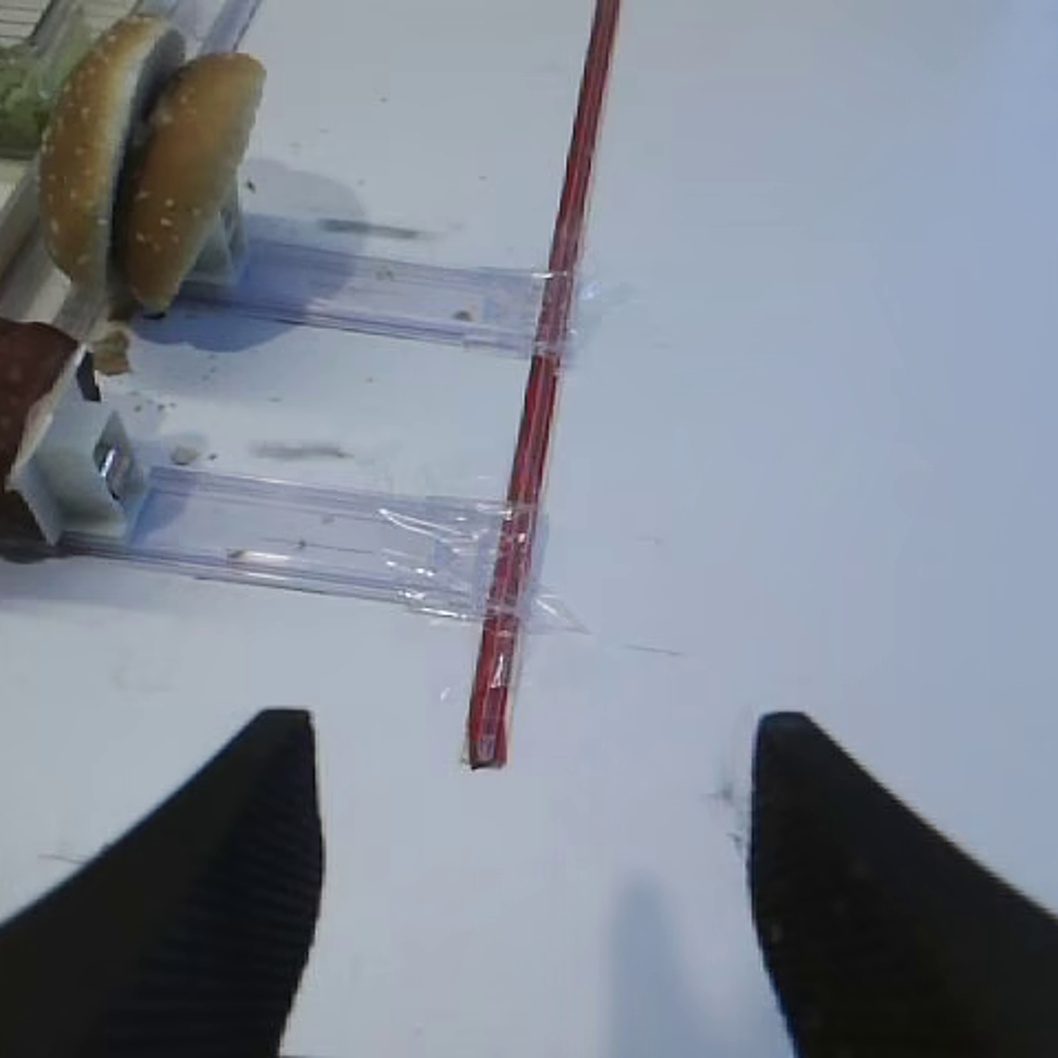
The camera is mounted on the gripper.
If you measured the sesame bun at pixel <181, 181> with a tape, what would you get along its longest side? 8.2 cm.
